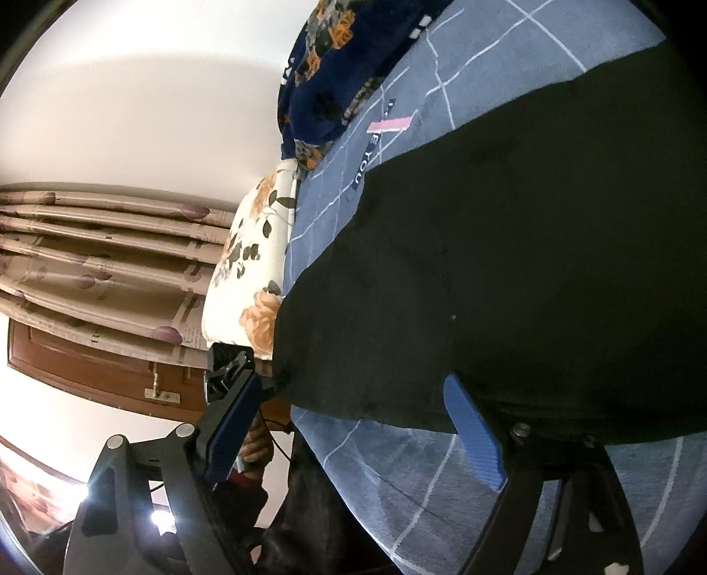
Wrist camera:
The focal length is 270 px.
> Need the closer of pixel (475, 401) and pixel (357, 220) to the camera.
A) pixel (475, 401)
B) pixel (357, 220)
A
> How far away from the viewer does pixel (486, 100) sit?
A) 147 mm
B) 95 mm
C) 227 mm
A
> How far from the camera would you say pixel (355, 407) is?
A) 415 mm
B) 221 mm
B
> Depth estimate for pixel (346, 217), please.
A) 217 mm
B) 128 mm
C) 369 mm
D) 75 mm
C
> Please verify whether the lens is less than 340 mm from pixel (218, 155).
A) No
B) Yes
A
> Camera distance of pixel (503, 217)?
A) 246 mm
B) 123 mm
B
